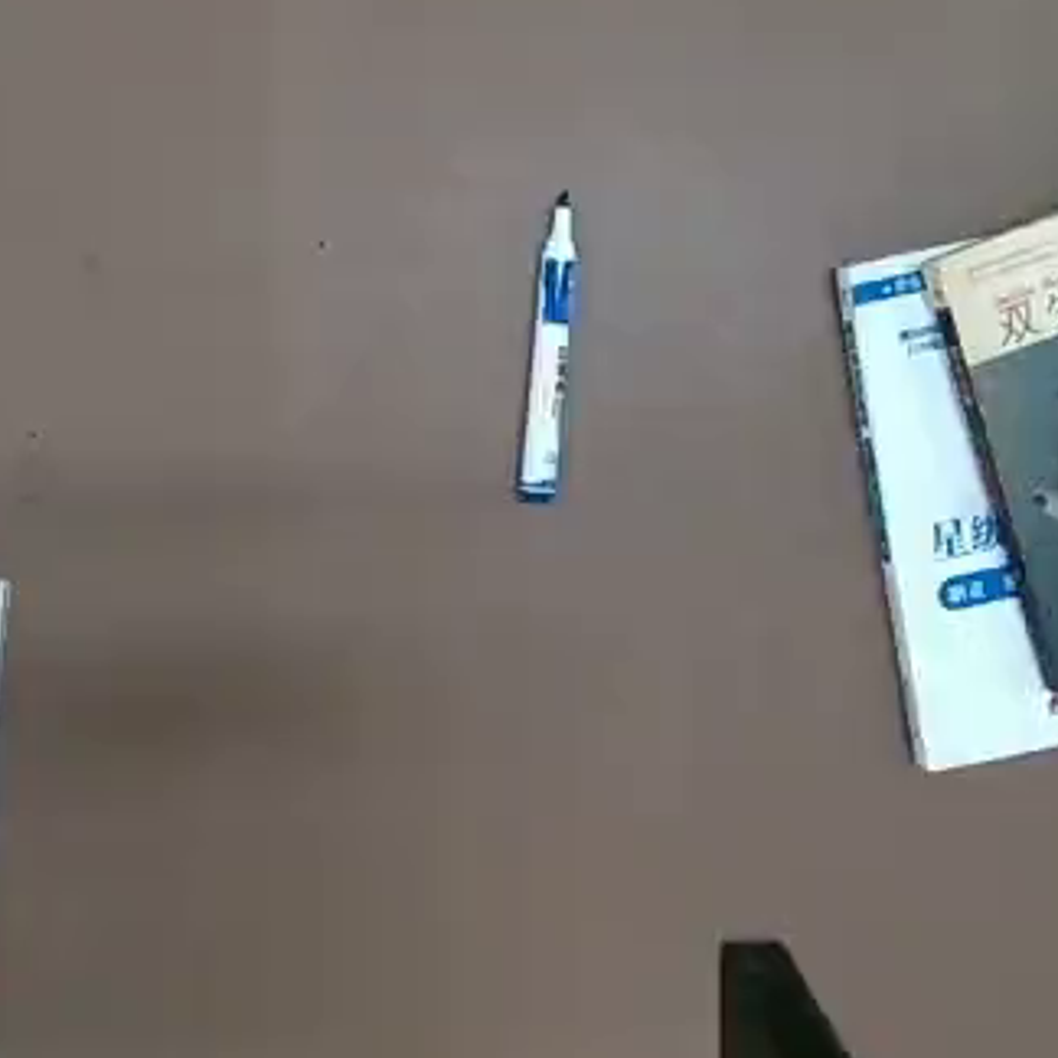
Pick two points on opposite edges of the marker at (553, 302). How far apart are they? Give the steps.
Physical size ≈ 13.7 cm
Edge pixels: (536, 502), (563, 193)
Size in the image = √((563 - 536)² + (502 - 193)²) = 310 px
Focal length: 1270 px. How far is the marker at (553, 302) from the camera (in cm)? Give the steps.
Depth = focal length × physical size / size in the image = 1270 × 13.7 / 310 = 56.1 cm
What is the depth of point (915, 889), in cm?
60.7
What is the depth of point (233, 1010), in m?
0.603
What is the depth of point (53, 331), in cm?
56.2
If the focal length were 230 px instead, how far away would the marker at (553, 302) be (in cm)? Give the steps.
Depth = focal length × physical size / size in the image = 230 × 13.7 / 310 = 10.2 cm
